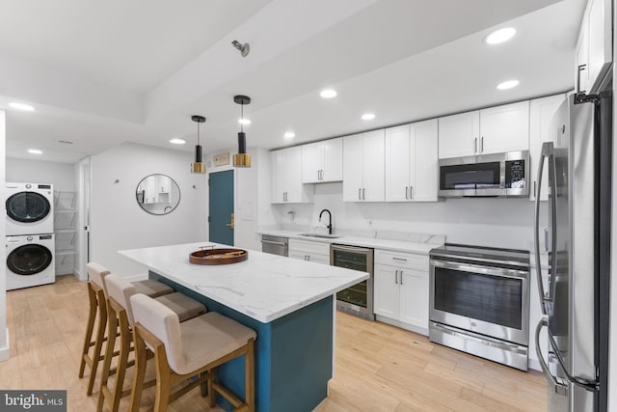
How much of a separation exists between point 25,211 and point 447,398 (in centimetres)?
640

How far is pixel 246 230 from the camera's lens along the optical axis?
4770 mm

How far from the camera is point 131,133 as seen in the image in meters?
3.29

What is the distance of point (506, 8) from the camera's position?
3.76 ft

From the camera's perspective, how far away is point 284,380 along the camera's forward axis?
1.64m

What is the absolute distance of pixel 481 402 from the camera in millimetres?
1958

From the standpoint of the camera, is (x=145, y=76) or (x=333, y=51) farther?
(x=145, y=76)

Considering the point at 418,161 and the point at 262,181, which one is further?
the point at 262,181

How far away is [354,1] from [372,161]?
2.45m

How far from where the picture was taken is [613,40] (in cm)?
83

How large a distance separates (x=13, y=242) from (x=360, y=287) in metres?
5.48

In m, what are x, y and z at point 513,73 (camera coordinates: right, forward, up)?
(1.49, 2.01, 0.96)

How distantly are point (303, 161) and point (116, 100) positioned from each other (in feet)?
8.02

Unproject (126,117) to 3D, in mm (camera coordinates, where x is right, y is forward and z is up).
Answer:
(-1807, 2754, 882)

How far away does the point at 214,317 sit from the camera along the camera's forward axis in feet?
5.70

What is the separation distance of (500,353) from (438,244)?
1.18 m

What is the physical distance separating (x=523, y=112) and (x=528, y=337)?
194cm

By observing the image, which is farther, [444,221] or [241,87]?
[444,221]

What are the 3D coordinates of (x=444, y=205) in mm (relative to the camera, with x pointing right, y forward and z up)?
(1588, 3225, 11)

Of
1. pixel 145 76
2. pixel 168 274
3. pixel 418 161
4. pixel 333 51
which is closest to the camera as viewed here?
pixel 333 51

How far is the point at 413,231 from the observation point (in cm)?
348

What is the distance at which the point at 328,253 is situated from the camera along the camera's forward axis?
3.60m

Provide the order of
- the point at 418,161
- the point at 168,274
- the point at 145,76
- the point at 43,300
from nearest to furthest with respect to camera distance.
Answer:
the point at 168,274, the point at 145,76, the point at 418,161, the point at 43,300
